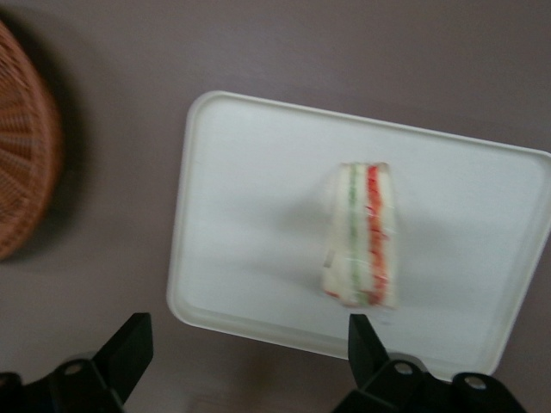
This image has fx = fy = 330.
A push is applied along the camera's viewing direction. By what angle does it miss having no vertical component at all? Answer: 77°
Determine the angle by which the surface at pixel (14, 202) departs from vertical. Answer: 76°
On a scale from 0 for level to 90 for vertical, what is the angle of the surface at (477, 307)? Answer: 0°
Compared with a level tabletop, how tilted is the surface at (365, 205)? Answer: 46°
